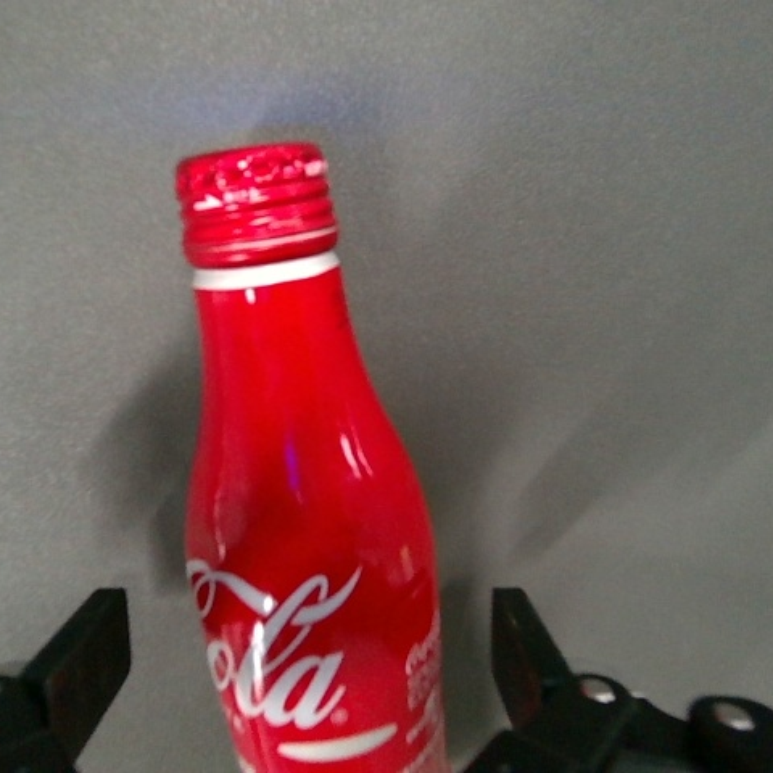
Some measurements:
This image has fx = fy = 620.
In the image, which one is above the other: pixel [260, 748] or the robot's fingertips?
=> the robot's fingertips
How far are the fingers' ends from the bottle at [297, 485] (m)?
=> 0.060 metres
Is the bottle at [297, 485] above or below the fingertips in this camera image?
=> above
